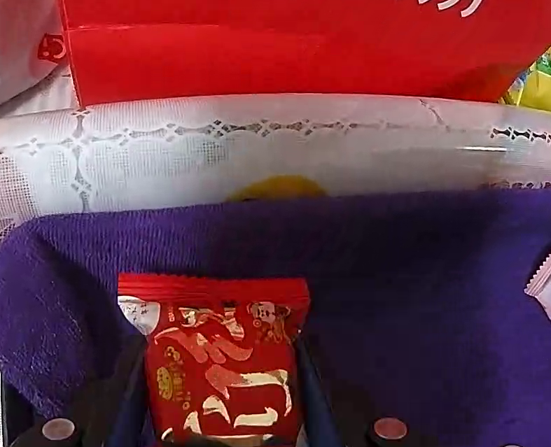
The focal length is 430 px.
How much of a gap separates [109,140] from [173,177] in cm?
2.1

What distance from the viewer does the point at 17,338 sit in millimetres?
96

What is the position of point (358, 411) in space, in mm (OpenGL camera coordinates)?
(18, -38, -81)

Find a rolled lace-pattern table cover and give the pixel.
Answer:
(159, 150)

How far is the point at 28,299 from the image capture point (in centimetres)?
10.1

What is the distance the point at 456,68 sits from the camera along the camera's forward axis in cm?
17.8

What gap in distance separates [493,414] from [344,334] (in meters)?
0.08

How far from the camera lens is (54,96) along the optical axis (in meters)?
0.18

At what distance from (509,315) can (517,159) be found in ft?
0.22

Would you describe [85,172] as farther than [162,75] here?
No

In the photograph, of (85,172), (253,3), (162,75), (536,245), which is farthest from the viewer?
(536,245)

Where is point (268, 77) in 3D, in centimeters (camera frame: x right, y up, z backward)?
(-0.2, 6.0, -17.1)

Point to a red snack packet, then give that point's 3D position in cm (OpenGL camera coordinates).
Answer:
(222,382), at (-1.1, -3.6, -9.1)

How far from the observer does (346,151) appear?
13.7 centimetres

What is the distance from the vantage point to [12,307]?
0.10 meters

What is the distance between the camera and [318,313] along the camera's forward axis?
0.15 m

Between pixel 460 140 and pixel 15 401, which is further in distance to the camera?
pixel 460 140

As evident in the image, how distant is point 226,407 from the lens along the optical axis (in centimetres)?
8.8

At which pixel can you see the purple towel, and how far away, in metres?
[439, 312], 0.164 metres

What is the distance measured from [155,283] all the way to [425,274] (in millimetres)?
110
